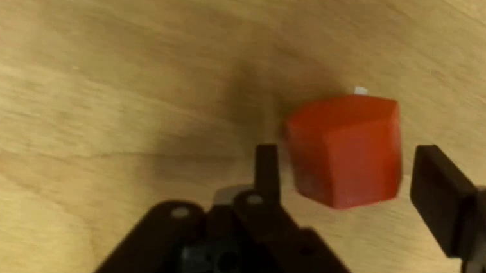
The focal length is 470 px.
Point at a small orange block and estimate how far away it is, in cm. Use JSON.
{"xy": [343, 128], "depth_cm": 14.5}
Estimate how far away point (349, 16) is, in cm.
17.0
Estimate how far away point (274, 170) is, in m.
0.14
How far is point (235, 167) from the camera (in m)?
0.18
